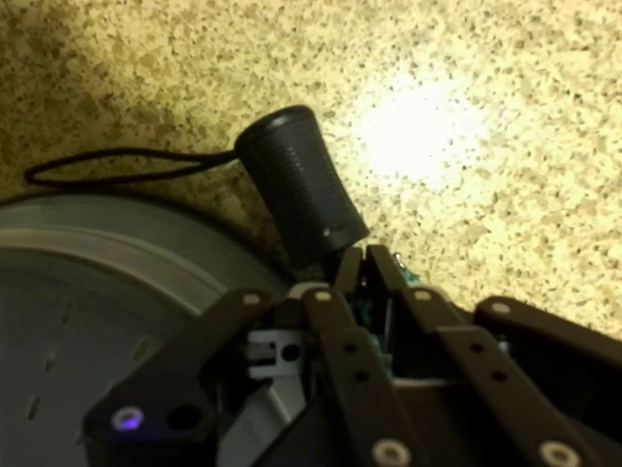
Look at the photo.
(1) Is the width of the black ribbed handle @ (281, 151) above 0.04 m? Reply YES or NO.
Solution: NO
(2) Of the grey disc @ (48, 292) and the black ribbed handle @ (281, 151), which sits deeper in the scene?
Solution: The black ribbed handle is farther.
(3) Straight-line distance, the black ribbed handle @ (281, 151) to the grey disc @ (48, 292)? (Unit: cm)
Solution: roughly 9.0 cm
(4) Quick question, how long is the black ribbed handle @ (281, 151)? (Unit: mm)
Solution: My estimate is 55 mm.
